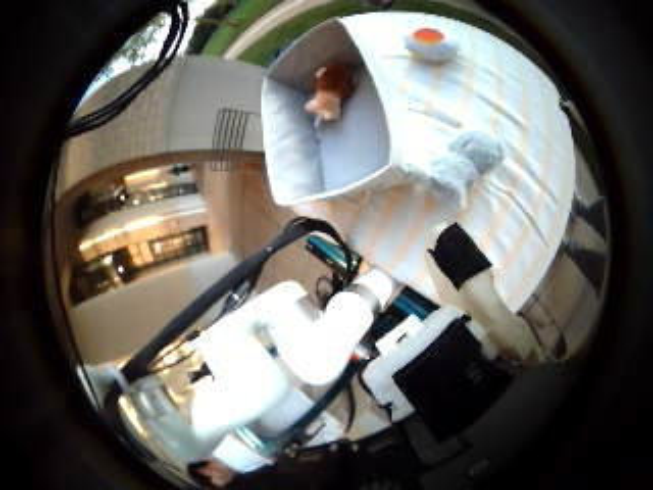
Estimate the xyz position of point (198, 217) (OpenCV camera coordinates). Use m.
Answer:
(-4.562, -0.845, 4.666)

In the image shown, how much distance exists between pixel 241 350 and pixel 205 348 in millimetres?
49

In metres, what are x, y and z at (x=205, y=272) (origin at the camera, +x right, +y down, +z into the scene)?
(-2.889, 0.772, 3.152)

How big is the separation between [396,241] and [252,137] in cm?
145.3

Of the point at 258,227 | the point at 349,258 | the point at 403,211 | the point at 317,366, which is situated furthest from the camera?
the point at 258,227

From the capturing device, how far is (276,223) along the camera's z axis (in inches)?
77.87

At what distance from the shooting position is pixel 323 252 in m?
0.557

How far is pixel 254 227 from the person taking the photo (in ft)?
8.108

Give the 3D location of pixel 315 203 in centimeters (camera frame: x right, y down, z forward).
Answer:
(-2.6, -10.7, 43.7)

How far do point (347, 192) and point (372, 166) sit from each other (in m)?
0.145

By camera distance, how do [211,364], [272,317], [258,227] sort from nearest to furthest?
[211,364]
[272,317]
[258,227]

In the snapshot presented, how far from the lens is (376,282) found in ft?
1.090

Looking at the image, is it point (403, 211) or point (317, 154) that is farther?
point (317, 154)

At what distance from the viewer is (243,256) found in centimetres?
314.4

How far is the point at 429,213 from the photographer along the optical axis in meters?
0.255

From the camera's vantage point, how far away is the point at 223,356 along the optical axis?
0.463 ft

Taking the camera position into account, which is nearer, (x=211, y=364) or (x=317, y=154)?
(x=211, y=364)

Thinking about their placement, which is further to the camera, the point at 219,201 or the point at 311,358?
the point at 219,201

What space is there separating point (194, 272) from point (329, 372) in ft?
14.192

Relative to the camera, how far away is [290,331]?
20.6cm

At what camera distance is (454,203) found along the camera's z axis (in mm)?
173

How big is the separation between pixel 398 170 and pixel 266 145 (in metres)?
0.259

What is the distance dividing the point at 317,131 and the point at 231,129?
43.23 inches
